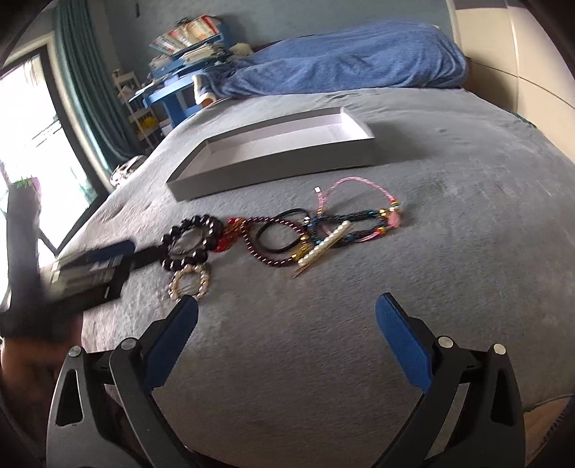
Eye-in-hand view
I want to know how far the surface at (173,77) is from the camera.
Answer:
116.3cm.
I want to know how far the surface at (429,155) is from the camera.
Answer:
25.1cm.
Find which of the surface at (298,231) and the surface at (252,151) lies farther from the camera.
Answer:
The surface at (252,151).
Let me know the depth of the surface at (364,315).
Answer:
13.0cm.
How distant is the surface at (298,231) from the surface at (364,315)?
Answer:
9.7cm.
How far into the scene is the surface at (228,392), counting from the camera?
Answer:
11.0cm.
